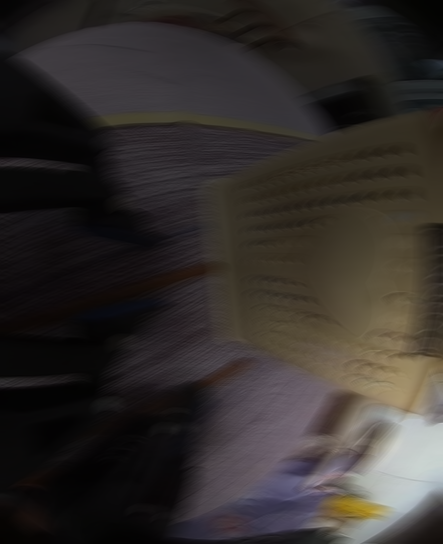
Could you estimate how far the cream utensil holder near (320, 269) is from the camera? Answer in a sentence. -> From the lens, the cream utensil holder near (320, 269) is about 0.087 metres away.
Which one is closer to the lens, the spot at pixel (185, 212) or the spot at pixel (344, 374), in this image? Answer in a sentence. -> Measured from the camera, the closer of the spot at pixel (185, 212) and the spot at pixel (344, 374) is the spot at pixel (344, 374).
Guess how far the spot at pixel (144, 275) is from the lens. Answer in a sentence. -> The depth of the spot at pixel (144, 275) is 0.125 metres.
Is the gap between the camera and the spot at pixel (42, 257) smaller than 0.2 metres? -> yes
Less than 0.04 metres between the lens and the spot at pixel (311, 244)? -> no
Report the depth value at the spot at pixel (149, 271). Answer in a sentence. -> From the look of it, the spot at pixel (149, 271) is 0.127 metres from the camera.
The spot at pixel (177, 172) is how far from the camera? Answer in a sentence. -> The camera depth at the spot at pixel (177, 172) is 0.132 metres.
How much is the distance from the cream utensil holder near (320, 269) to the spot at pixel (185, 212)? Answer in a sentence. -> The segment joining the cream utensil holder near (320, 269) and the spot at pixel (185, 212) has a length of 0.094 metres.
